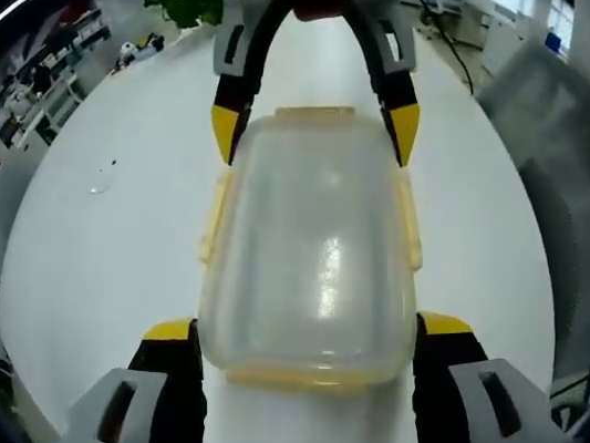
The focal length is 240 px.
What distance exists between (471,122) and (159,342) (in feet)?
1.30

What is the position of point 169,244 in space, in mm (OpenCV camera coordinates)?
(-125, 24, 212)

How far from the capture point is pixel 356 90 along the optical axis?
287mm

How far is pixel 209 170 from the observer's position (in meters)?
0.25

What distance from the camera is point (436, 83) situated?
0.29 m

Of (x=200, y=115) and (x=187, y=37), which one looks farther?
(x=187, y=37)

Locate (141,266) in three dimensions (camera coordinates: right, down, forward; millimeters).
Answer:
(-161, 48, 204)

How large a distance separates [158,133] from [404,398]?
435 millimetres

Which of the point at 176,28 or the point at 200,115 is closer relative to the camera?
the point at 200,115

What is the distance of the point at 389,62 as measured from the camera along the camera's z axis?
0.366ft

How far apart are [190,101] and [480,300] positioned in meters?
0.47

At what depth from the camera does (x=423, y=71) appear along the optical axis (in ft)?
1.01

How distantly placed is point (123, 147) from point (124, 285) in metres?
0.24

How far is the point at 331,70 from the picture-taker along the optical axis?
32.0 centimetres

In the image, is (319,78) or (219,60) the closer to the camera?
(219,60)

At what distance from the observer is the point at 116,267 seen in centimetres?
20.6

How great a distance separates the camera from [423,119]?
9.83 inches
